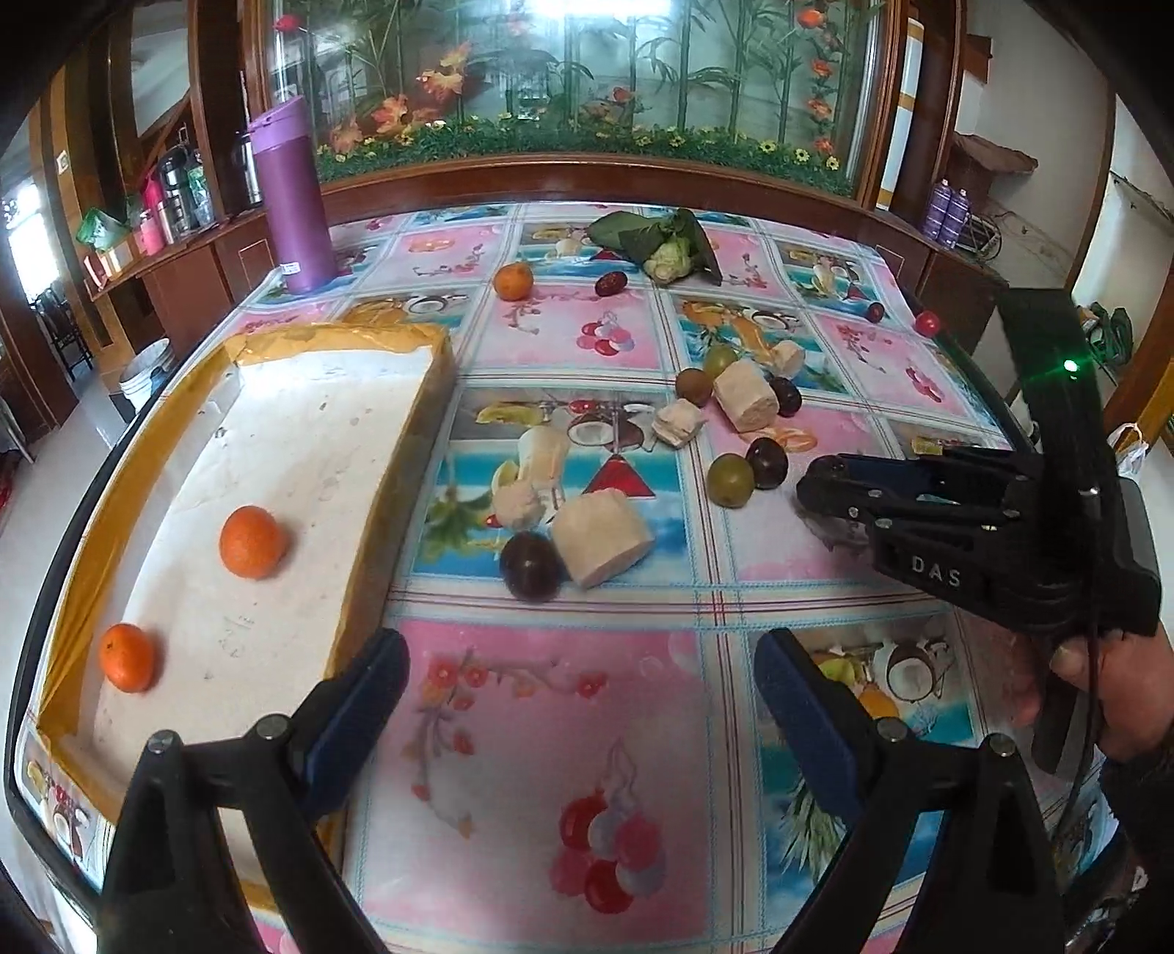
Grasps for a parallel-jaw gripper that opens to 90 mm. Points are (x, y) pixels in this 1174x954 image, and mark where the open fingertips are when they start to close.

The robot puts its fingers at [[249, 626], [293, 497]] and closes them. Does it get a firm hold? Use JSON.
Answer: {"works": true}

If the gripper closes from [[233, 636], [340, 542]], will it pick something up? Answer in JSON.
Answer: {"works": false, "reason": "misses"}

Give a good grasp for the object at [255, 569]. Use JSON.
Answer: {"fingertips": [[225, 598], [299, 516]]}

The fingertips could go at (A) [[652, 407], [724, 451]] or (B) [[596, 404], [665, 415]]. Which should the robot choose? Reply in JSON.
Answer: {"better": "A", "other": "finger_hits_object"}

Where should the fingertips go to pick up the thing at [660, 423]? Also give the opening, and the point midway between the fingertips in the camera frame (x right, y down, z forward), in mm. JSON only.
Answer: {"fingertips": [[646, 417], [708, 456]], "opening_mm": 41, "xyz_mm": [52, -37, 235]}

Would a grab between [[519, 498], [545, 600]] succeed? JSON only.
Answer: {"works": false, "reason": "slips"}

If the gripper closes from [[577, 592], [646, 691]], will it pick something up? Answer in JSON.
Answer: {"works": false, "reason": "finger_hits_object"}

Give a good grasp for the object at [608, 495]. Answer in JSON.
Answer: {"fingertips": [[551, 514], [599, 618]]}

